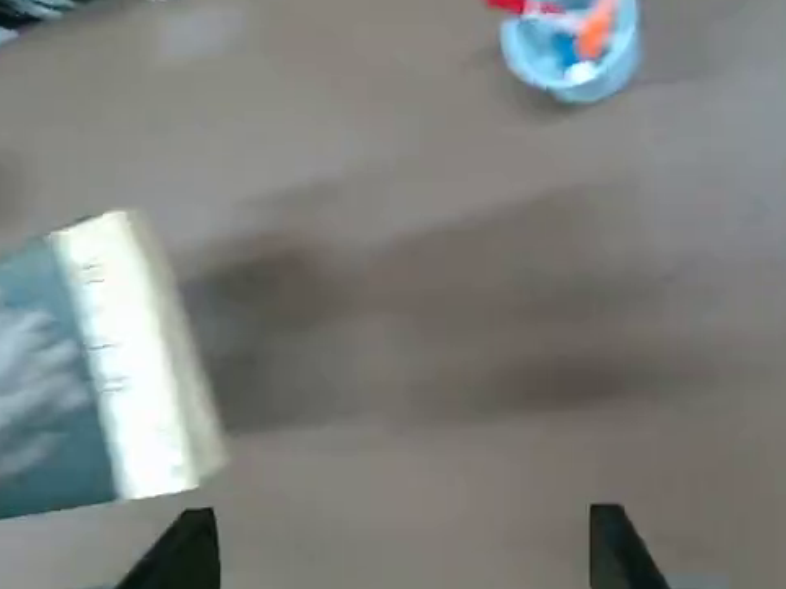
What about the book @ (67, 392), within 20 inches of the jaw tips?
Yes
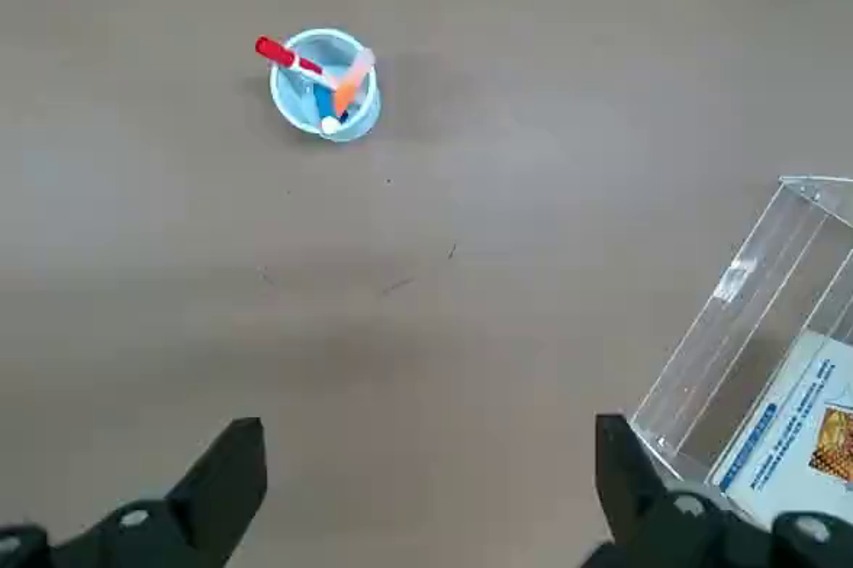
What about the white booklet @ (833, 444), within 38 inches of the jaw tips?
Yes
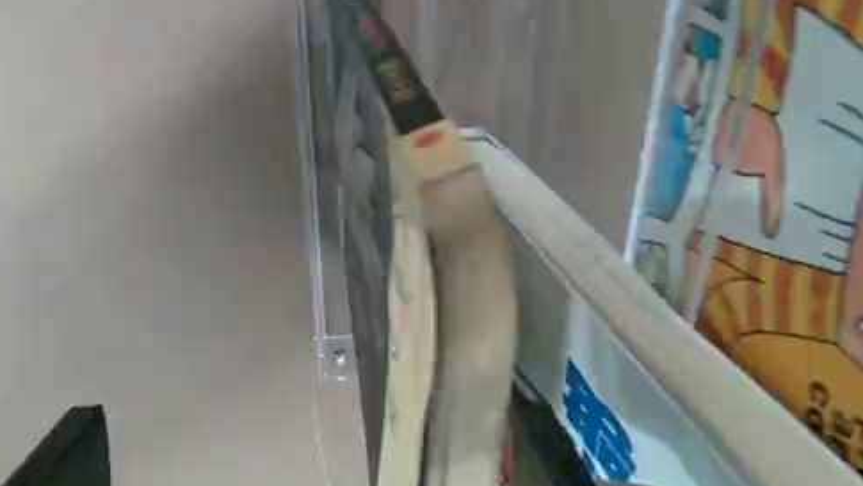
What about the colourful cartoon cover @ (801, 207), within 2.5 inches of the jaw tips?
No
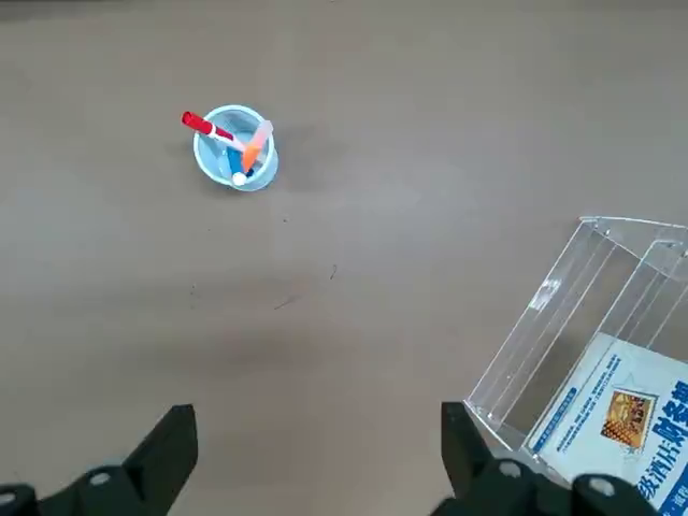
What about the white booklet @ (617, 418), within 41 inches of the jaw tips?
Yes
